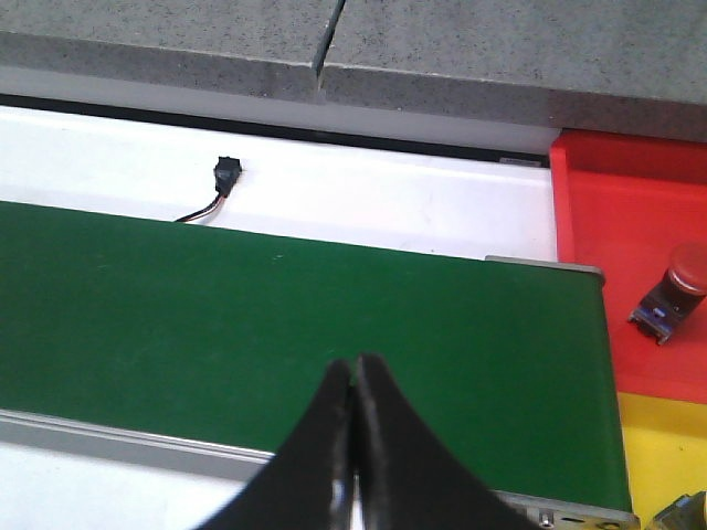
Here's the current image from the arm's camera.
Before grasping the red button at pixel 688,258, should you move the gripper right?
yes
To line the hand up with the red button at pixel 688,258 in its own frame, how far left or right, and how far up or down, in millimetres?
Move 217 millimetres right and 59 millimetres down.
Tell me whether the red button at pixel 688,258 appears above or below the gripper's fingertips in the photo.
The red button at pixel 688,258 appears above the gripper's fingertips in the photo.
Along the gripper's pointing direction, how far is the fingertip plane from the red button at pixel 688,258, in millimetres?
About 239 millimetres, forward only.
